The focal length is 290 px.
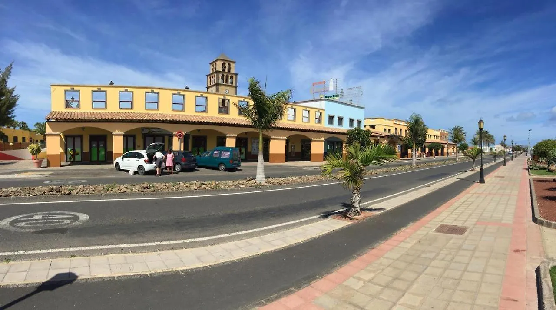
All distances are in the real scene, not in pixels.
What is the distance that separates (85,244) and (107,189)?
18.9 ft

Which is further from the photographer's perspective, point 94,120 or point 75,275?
point 94,120

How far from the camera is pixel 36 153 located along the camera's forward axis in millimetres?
22281

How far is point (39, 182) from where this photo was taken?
46.4 feet

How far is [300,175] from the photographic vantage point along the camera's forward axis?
20.4 metres

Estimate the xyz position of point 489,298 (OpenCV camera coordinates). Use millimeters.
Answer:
(2818, 1905, 3896)

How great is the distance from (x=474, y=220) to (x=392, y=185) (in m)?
8.46

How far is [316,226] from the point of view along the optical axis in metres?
7.77

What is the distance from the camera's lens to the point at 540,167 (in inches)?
1240

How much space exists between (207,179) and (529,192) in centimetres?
1640

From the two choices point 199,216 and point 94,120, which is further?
point 94,120

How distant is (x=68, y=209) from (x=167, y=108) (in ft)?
69.2

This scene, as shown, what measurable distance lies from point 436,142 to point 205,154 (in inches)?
2590

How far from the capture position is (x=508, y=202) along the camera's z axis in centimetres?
1127

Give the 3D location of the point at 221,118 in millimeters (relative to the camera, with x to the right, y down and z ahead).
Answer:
(-5839, -3736, 30156)

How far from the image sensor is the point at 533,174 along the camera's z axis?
77.3 feet

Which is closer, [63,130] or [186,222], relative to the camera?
[186,222]

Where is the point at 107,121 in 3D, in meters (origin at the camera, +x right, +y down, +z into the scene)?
(-14.14, -2.76, 24.34)

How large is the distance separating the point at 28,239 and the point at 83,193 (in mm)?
4761

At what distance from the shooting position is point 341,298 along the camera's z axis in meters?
4.01

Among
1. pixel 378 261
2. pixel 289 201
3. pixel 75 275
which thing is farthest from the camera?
pixel 289 201

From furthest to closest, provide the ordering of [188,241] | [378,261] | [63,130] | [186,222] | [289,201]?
1. [63,130]
2. [289,201]
3. [186,222]
4. [188,241]
5. [378,261]

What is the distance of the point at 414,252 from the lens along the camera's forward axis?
5793 mm
